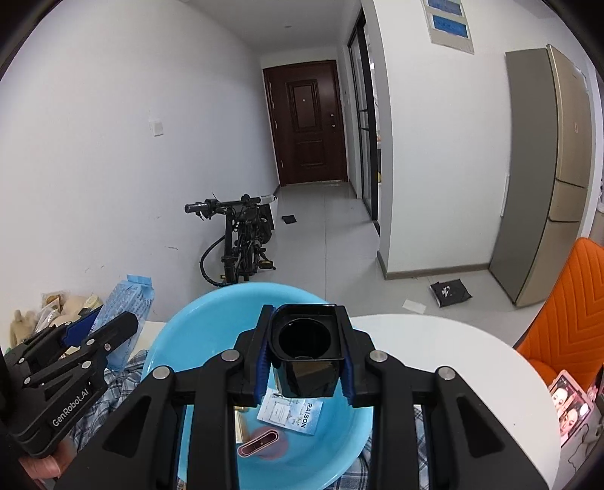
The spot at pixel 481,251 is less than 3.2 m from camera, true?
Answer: yes
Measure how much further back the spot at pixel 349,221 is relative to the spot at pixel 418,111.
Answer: 1.54 m
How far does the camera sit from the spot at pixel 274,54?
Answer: 2.74 m
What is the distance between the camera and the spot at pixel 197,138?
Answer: 1.38 m
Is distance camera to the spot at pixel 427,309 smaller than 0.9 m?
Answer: no
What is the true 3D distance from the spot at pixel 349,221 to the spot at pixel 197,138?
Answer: 1.79 m
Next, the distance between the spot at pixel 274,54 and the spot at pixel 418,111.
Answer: 3.20 m
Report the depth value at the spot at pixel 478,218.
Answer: 1.30 m
